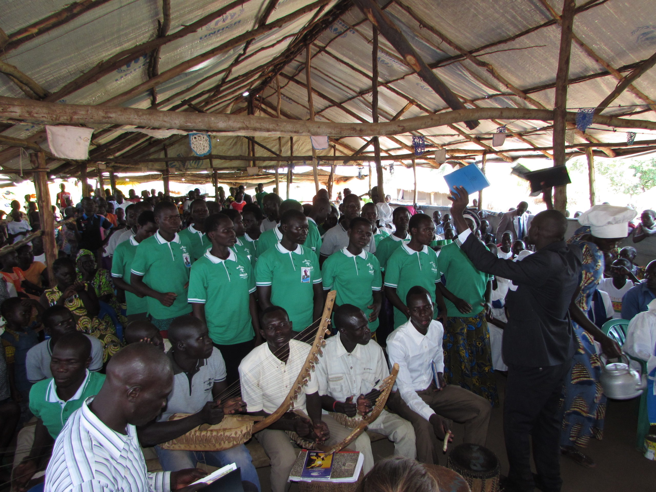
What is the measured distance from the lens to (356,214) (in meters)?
5.30

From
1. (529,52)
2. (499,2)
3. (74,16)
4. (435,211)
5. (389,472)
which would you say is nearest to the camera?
(389,472)

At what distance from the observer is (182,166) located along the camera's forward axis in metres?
14.5

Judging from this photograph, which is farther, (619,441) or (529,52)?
(529,52)

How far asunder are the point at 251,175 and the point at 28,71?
1458 centimetres

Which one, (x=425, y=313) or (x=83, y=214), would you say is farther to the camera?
(x=83, y=214)

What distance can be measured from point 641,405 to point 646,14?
4.70m

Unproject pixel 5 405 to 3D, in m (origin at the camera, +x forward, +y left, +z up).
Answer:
(2.97, 2.49, -1.23)

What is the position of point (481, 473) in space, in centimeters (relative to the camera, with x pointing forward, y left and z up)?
(218, -87, -130)

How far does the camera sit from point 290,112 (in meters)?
15.9

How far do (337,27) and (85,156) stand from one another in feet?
20.5

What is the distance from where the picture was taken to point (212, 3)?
4.01 m

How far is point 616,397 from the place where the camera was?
9.62ft

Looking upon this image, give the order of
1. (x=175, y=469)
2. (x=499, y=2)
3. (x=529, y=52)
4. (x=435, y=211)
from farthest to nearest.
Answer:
(x=435, y=211), (x=529, y=52), (x=499, y=2), (x=175, y=469)

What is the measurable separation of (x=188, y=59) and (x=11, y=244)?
11.6 ft

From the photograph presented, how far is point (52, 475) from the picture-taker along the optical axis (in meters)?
1.23

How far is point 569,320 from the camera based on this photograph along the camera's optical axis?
2.60 m

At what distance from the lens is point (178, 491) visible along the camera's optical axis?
1.71 meters

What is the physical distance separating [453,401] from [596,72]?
6.40 meters

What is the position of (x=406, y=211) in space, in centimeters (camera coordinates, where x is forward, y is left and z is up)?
(460, -94, 42)

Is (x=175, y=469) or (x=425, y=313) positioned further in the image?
(x=425, y=313)

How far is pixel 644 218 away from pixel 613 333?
5.25 m

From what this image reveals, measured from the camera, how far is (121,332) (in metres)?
4.20
